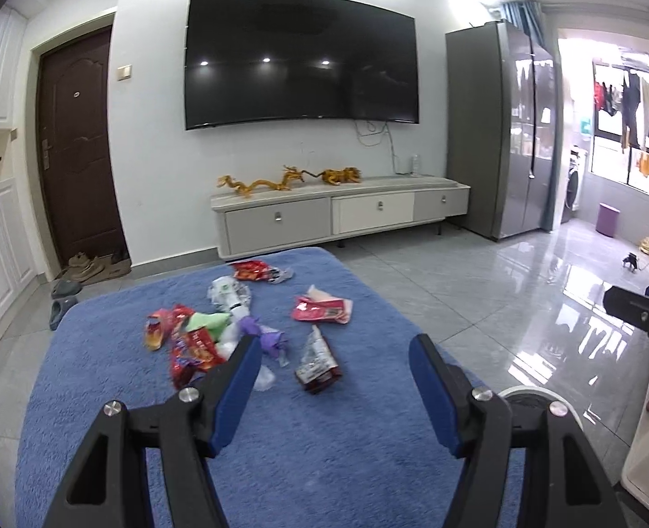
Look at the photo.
<question>0.79 m — is the spot at (530,172) closer than that to the camera? (yes/no)</question>
<answer>no</answer>
<question>whether the spot at (132,156) is farther from the viewer than the spot at (453,169)
(yes/no)</question>
<answer>no</answer>
<question>In three-dimensional space, how far apart are the spot at (453,169) and the spot at (446,320) in m? Round it. Digits only.</question>
<answer>1.5</answer>
<question>Distance of the spot at (307,225) from camera < 3 m? (yes/no)</question>
<answer>yes</answer>
<question>The spot at (503,285) from the spot at (132,156), distance in m? Round it. Digits only.</question>
<answer>2.2</answer>
<question>what is distance of the spot at (503,285) to the camera
In m, please. Round it. Digits only.</question>
<answer>1.3</answer>
<question>The spot at (492,286) — depth in m? Round it. Digits only.</question>
<answer>1.3</answer>
